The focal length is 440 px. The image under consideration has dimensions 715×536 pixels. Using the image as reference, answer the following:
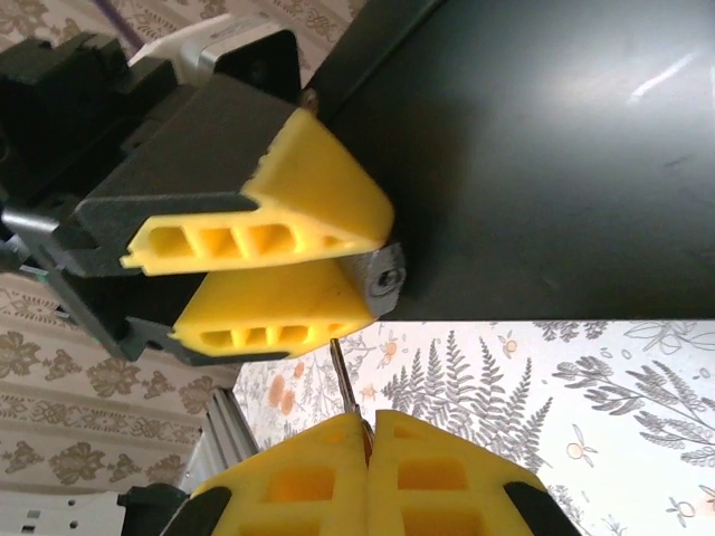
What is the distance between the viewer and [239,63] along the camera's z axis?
158mm

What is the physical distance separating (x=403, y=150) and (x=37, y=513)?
0.406 m

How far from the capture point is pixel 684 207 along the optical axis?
76 millimetres

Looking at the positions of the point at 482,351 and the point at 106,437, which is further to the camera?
the point at 106,437

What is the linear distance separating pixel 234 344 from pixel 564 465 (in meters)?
0.193

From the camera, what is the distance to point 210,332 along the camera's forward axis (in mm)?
139

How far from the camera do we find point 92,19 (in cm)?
56.6

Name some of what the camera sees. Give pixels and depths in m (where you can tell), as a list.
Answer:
- key (341,374)
- padlock (381,278): 0.123 m

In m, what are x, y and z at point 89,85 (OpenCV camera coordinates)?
(-0.070, -0.047, 0.111)

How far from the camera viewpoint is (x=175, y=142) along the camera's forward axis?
102 millimetres

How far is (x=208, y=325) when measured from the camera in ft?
0.427

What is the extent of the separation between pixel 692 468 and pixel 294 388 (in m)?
0.394

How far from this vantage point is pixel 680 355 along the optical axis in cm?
20.5

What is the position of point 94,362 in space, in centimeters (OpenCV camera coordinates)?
(-39.5, 14.1, 64.1)

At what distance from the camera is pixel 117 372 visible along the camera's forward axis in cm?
65.8

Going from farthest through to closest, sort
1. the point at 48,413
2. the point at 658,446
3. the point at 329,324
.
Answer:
the point at 48,413, the point at 658,446, the point at 329,324

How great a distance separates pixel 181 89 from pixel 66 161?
0.127 feet

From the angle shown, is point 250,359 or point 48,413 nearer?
point 250,359
